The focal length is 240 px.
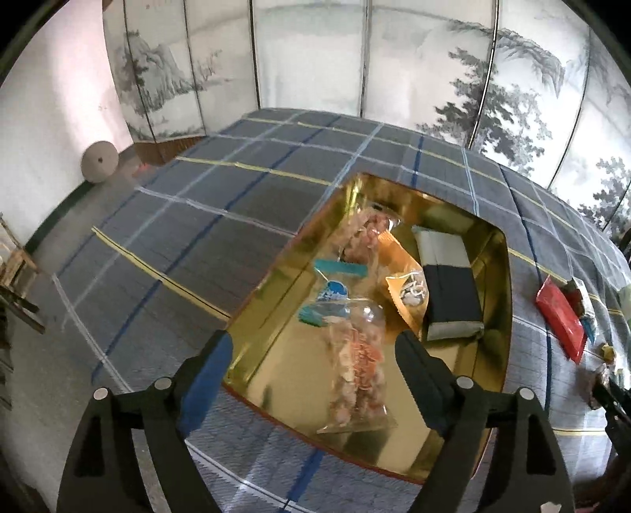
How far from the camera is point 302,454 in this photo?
0.421 feet

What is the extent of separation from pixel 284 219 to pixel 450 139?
0.92 meters

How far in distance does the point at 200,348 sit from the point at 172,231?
162 millimetres

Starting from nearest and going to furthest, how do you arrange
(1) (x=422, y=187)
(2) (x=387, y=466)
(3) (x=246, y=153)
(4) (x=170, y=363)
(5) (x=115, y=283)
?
(2) (x=387, y=466), (4) (x=170, y=363), (5) (x=115, y=283), (1) (x=422, y=187), (3) (x=246, y=153)

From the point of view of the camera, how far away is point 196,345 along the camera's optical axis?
0.18m

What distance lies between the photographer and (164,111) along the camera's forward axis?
1145 millimetres

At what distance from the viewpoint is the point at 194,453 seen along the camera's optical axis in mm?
120

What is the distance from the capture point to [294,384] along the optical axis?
6.31 inches

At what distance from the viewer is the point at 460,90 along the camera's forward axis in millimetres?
613

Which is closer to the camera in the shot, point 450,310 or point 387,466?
point 387,466

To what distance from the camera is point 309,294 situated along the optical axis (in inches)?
8.17

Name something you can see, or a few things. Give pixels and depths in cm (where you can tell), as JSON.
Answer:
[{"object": "grey-and-black pack", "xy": [449, 288], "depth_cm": 18.9}, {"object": "clear snack bag", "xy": [361, 365]}, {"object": "orange packet", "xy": [404, 292], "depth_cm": 16.5}, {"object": "tin", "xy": [497, 300], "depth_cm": 16.6}]

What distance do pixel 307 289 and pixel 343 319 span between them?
54mm

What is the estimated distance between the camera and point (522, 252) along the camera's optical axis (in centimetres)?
24.3

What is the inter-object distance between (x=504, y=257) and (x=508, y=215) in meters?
0.20

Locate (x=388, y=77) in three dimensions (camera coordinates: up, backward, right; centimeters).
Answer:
(76.8, -72.3, 30.0)

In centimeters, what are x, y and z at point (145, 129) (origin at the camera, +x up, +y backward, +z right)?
(106.3, -129.4, -129.5)

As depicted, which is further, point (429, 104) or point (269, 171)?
point (429, 104)
